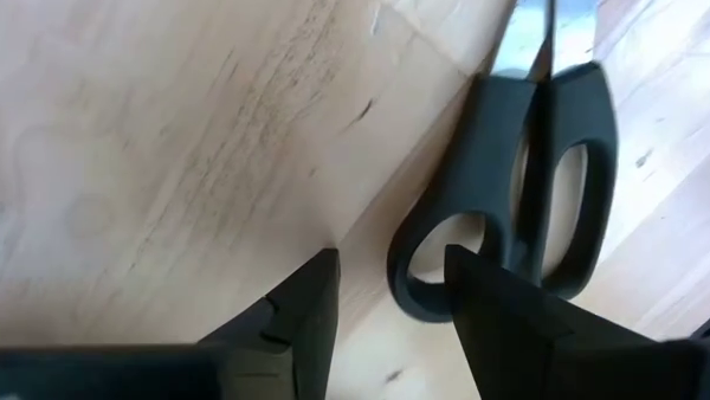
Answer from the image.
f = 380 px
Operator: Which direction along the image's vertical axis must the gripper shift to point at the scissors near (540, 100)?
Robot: Up
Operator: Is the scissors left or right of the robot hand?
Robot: Right
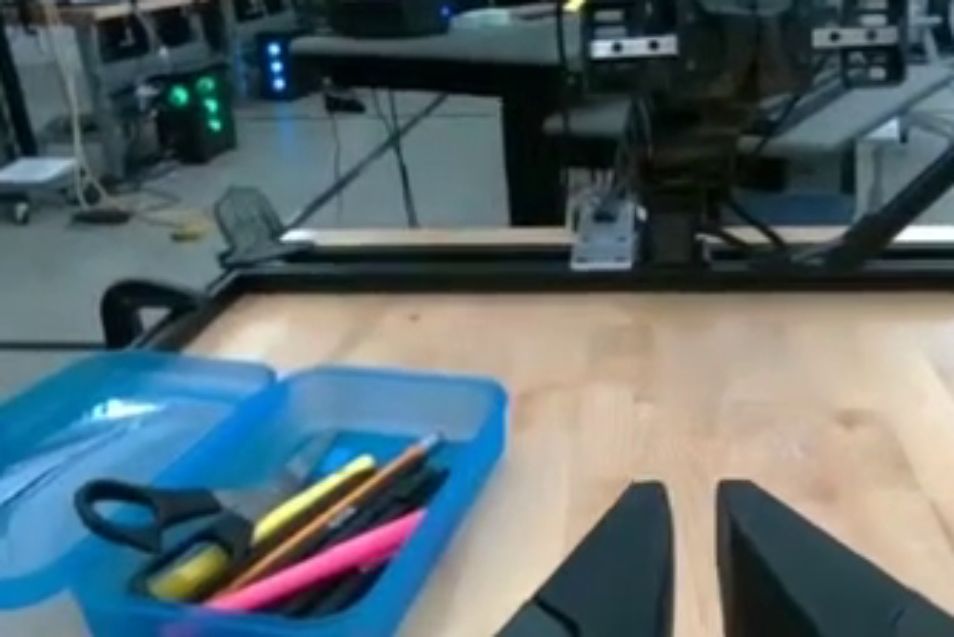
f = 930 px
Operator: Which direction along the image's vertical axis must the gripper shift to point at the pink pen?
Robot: Down
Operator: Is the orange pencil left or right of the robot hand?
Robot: Left
